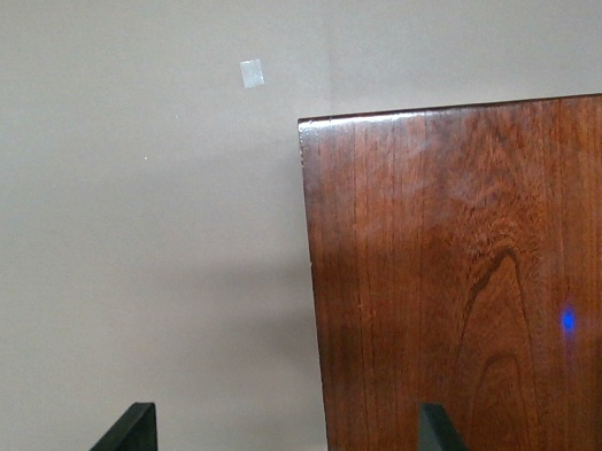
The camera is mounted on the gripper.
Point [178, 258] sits 573 millimeters from the camera.
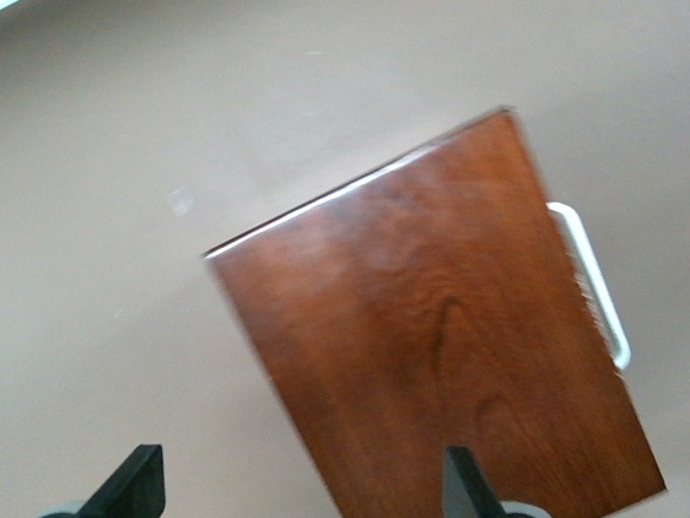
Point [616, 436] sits 383 millimeters from the camera.
